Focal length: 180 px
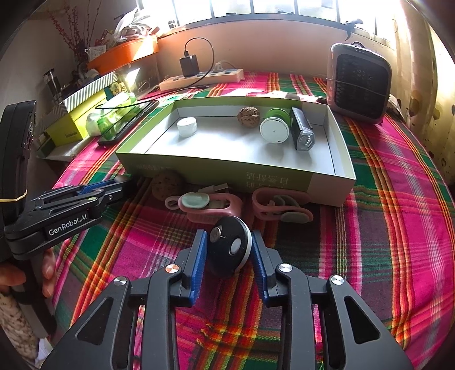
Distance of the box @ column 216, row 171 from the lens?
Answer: 14.2 cm.
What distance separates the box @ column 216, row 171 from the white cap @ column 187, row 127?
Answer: 11.3 cm.
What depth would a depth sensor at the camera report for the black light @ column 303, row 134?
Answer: 16.4 cm.
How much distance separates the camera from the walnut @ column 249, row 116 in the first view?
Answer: 20.5 cm.
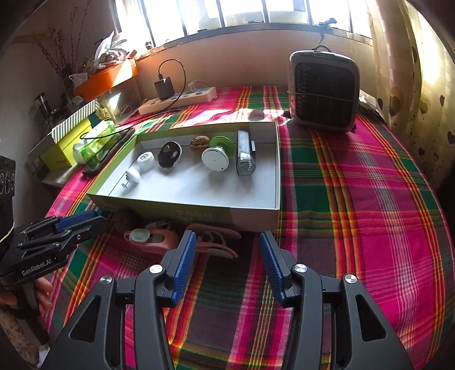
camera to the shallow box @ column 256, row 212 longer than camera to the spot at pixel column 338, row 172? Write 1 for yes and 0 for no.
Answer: 0
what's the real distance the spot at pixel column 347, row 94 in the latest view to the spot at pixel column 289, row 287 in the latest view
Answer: 25.9 cm.
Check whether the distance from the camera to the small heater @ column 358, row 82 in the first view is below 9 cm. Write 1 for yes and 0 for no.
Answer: 0
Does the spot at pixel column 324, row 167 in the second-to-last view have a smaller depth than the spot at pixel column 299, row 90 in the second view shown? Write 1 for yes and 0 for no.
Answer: 1
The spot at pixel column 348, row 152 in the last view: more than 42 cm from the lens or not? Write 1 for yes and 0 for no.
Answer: 0
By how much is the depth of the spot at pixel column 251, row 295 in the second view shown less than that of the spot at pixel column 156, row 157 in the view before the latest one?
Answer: 3.6 cm.
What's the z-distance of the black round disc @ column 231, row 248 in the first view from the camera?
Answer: 10.0 cm.
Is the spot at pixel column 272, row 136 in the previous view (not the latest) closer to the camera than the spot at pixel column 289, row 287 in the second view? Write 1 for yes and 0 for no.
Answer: 0
